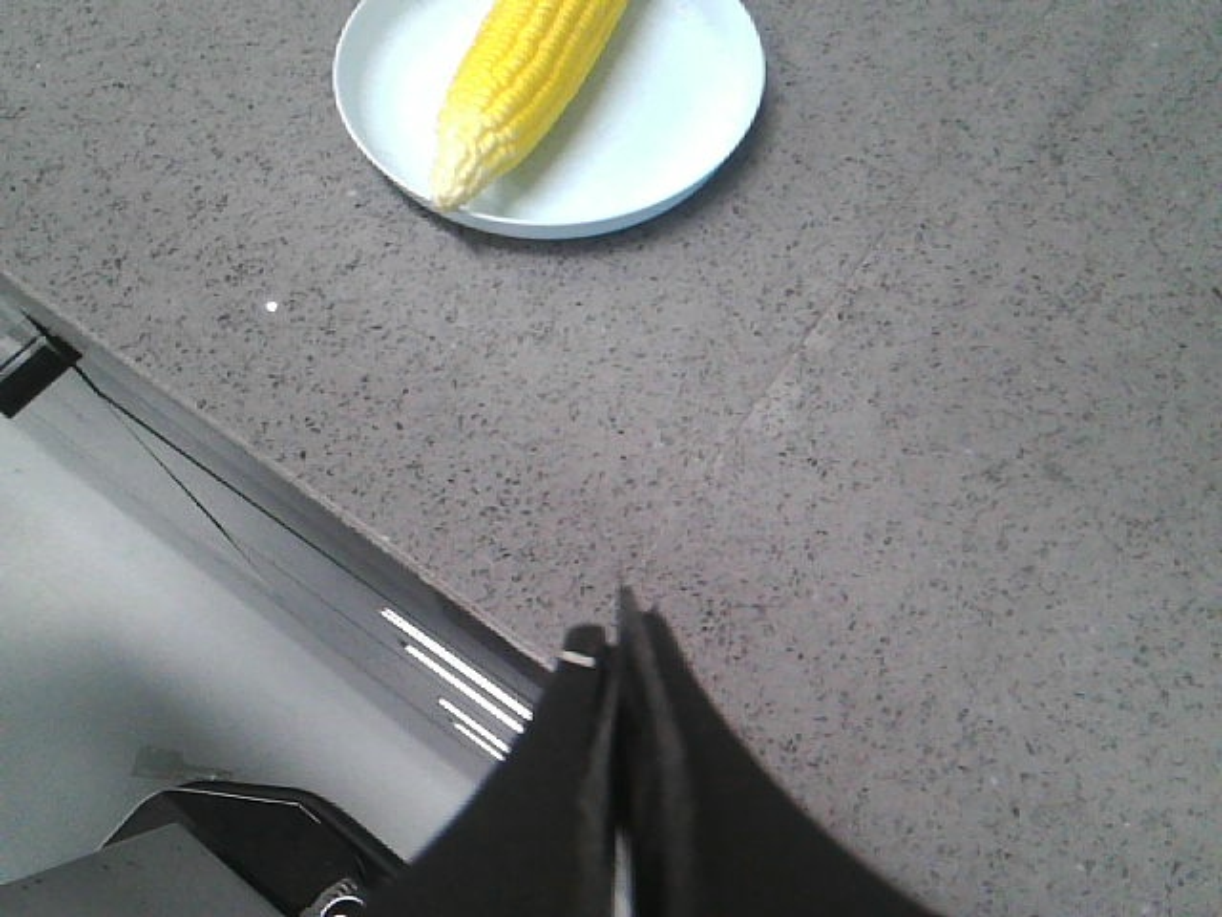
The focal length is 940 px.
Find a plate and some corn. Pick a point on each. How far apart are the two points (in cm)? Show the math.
Plate: pixel (671, 125), depth ≈ 41.6 cm
Corn: pixel (516, 75), depth ≈ 36.7 cm
Difference across the image ≈ 6.4 cm
Depth difference = 41.6 - 36.7 = 4.9 cm
Straight-line distance = √(difference across the image² + depth difference²) = √(6.4² + 4.9²) = 8.1 cm
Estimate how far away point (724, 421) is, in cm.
34.7
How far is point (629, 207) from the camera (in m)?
0.37
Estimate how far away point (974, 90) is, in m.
0.43
